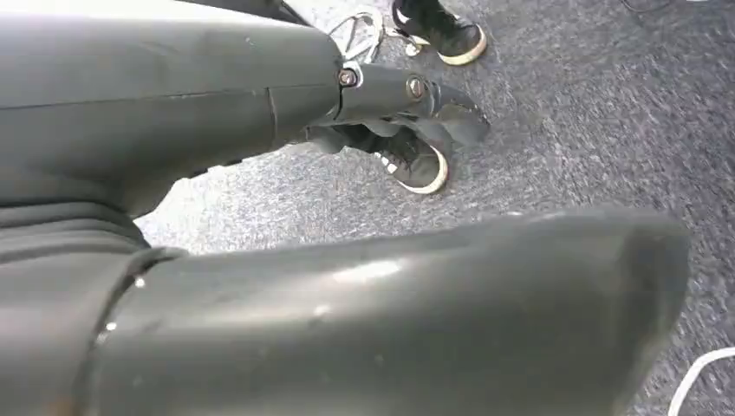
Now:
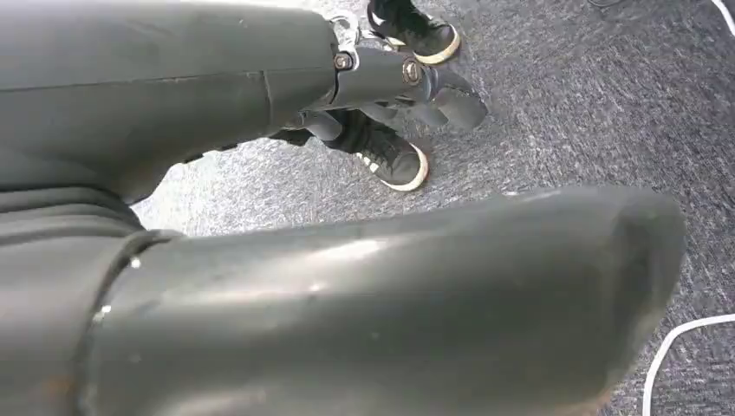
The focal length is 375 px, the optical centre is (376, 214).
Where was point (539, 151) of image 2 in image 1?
[565, 160]
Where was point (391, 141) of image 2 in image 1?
[411, 143]
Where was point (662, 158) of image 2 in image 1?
[698, 174]
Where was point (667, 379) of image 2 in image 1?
[694, 408]
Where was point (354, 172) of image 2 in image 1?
[371, 172]
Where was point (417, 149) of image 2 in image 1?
[437, 152]
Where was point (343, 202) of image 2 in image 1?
[359, 201]
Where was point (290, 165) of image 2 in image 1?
[306, 161]
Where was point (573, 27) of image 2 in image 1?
[607, 32]
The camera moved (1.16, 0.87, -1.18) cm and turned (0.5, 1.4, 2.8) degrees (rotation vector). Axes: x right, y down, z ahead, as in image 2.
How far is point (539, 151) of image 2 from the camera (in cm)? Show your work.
In image 1: (565, 160)
Lens distortion: small
With the camera's turn undone = (565, 160) rotated by (-0.5, -1.4, -2.8) degrees = (551, 155)
Shift in x = 551 - 539 = 12 px
Pixels from centre = 551 - 376 = 175 px
Depth = (focal length * move right - pixels from centre * move ahead) / shift = (375 * 1.16 - 175 * (-1.18)) / 12 = (435 - (-206.5)) / 12 = 641.5 / 12 = 53.5 cm
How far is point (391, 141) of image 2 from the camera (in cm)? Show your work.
In image 1: (411, 143)
Lens distortion: small
With the camera's turn undone = (411, 143) rotated by (-0.5, -1.4, -2.8) degrees = (398, 145)
Shift in x = 398 - 391 = 7 px, too small to triangulate
Depth by eye ≈ 64.8 cm
